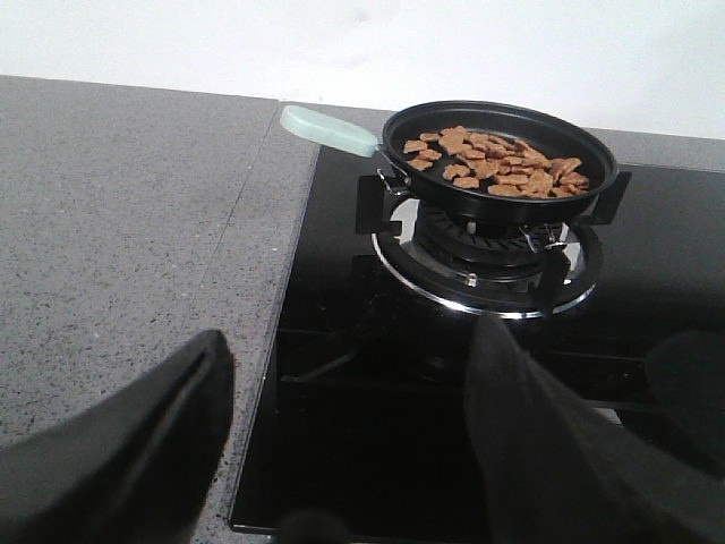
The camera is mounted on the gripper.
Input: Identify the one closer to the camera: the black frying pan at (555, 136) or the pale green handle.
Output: pale green handle
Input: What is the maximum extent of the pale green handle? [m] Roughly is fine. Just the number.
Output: 0.06
